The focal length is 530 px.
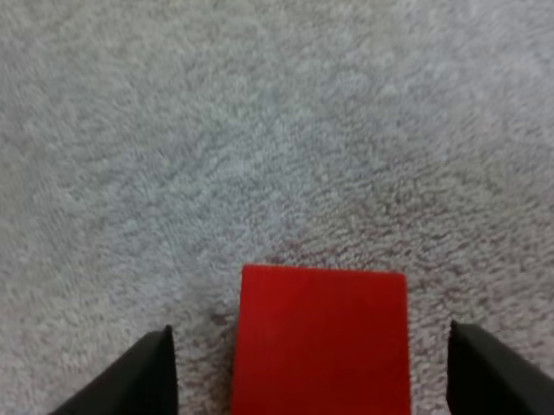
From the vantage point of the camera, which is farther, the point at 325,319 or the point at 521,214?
the point at 521,214

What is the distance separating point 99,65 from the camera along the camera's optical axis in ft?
0.580

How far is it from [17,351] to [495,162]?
15.7 cm

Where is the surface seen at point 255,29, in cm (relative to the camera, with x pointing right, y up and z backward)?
(-1.0, 6.5, -18.4)

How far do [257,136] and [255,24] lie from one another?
0.042 m

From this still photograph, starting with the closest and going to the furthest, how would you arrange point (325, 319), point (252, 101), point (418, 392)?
point (325, 319) < point (418, 392) < point (252, 101)

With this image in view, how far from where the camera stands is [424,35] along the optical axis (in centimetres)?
18.7

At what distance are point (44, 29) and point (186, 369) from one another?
123 mm

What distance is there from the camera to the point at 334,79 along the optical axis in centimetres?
18.0

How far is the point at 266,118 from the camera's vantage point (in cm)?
17.5

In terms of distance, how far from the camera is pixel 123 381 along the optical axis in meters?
0.083

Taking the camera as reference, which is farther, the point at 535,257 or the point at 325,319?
the point at 535,257

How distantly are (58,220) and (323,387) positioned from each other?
9.7 centimetres

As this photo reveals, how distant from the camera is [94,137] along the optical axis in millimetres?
169

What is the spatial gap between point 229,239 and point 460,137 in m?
0.084

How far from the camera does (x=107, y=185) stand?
165 mm

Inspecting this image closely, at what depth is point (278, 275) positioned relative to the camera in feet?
0.403

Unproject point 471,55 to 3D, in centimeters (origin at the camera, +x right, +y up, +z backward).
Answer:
(6.6, 5.6, -18.6)

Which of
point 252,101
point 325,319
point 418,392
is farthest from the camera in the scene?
point 252,101

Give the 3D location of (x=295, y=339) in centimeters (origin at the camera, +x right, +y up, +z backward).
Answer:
(0.3, -2.7, -11.6)

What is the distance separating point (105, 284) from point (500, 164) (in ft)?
0.428

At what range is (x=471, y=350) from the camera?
0.322 ft

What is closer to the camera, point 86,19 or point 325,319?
point 325,319
